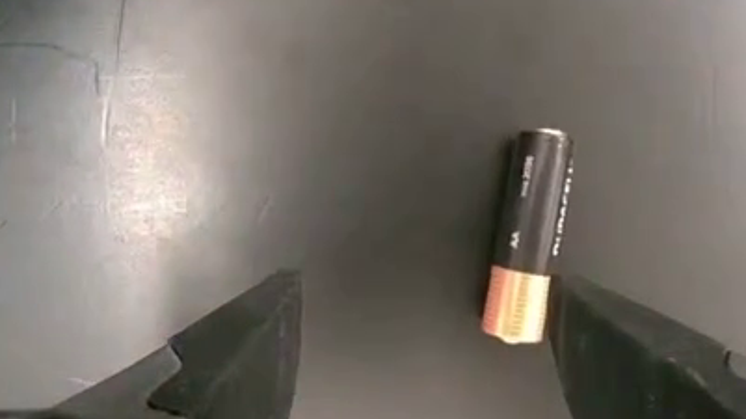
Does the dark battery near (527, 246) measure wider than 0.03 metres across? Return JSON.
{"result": false}

